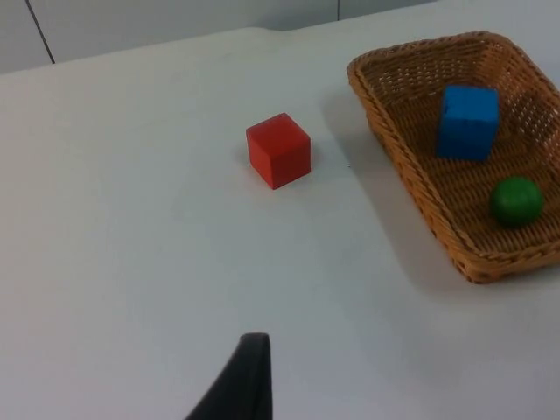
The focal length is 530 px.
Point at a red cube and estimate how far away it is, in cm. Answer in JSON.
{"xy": [278, 143], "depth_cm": 52.3}
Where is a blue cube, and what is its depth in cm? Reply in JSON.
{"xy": [469, 122], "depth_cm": 50.6}
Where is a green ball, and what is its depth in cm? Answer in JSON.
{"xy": [516, 200], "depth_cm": 45.9}
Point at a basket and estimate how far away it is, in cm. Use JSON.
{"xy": [399, 80], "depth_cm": 59.6}
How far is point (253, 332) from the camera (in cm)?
44.1
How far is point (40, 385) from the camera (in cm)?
42.0
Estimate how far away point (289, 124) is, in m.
0.541
